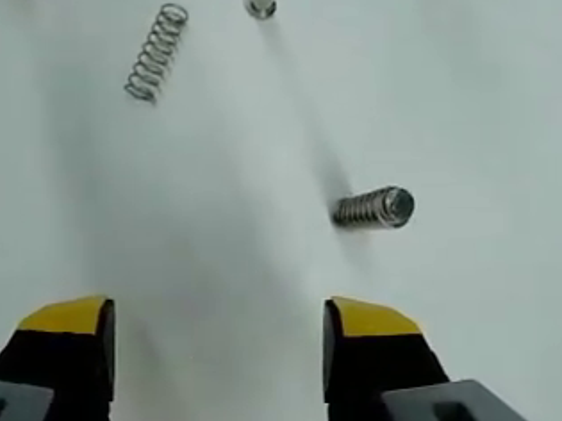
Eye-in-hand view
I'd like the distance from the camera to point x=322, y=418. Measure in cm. 17.3 cm
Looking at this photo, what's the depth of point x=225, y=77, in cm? 17.8 cm
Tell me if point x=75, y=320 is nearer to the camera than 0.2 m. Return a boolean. true
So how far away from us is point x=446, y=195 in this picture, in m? 0.195 m
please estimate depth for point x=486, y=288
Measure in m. 0.196 m
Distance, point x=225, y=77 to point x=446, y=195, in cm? 13.4 cm
